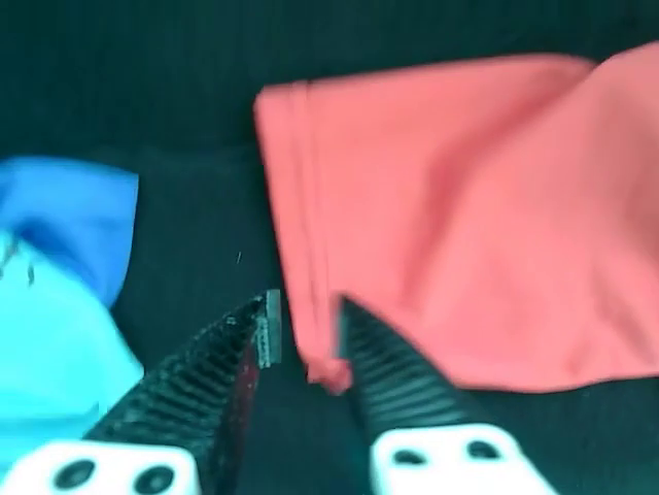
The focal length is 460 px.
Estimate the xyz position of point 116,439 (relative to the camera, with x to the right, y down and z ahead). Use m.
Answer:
(-0.035, 0.032, 0.078)

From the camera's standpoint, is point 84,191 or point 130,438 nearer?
point 130,438

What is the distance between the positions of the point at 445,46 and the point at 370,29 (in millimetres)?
32

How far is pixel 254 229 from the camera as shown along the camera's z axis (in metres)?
0.210

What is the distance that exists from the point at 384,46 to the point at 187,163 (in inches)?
3.78

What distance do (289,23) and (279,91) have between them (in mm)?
26

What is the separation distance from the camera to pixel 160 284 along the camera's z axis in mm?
213

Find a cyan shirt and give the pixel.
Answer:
(51, 361)

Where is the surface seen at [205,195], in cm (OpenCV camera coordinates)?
(-5.4, -2.2, 20.4)

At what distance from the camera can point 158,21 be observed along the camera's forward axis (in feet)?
0.601

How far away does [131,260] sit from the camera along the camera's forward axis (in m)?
0.209

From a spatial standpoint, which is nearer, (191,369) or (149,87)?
(191,369)

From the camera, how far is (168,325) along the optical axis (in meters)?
0.218

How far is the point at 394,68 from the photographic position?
0.194 metres

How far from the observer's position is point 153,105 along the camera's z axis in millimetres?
194

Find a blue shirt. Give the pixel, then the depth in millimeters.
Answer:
(72, 206), 196 millimeters

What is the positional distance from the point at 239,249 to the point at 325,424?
0.330 feet

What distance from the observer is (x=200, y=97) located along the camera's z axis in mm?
194
